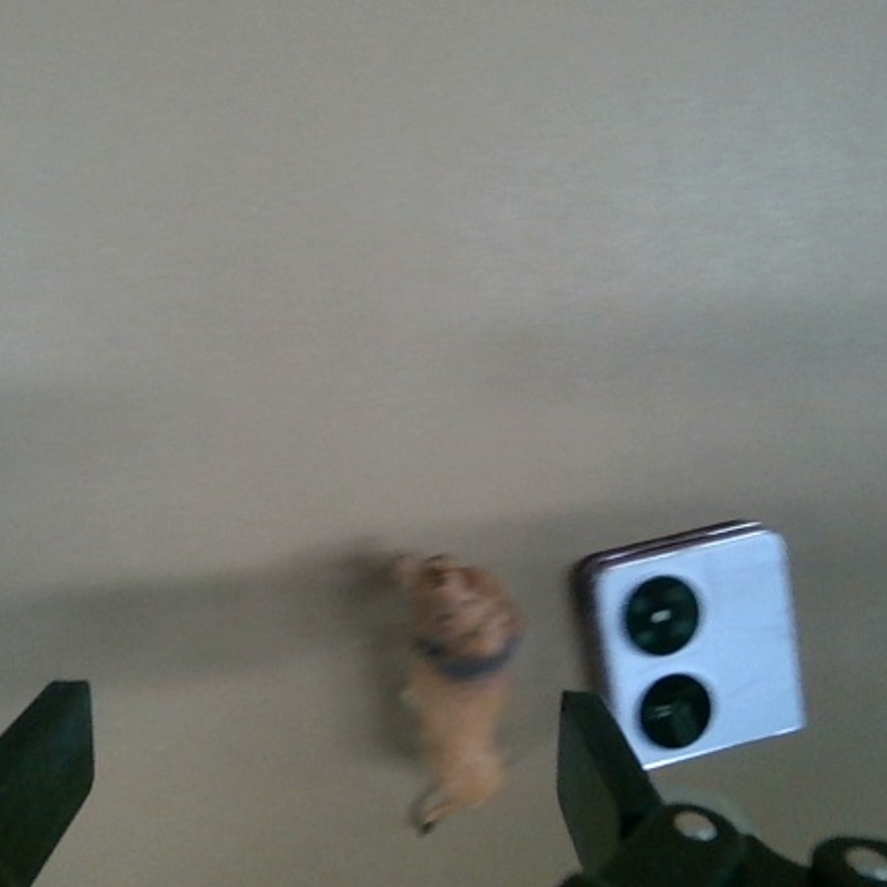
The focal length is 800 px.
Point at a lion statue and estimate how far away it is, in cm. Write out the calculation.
Position in the image: (455, 685)
Edge pixels: (400, 695), (506, 685)
Size in the image = sqrt((506 - 400)**2 + (695 - 685)**2) = 106 px
True size ~ 3.6 cm
Depth = focal length * true size / size in the image = 800 * 3.6 / 106 = 27.2 cm
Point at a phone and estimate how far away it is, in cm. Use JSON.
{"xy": [693, 638], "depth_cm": 29.7}
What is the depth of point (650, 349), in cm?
29.2
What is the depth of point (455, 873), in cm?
31.6
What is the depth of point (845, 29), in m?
0.28
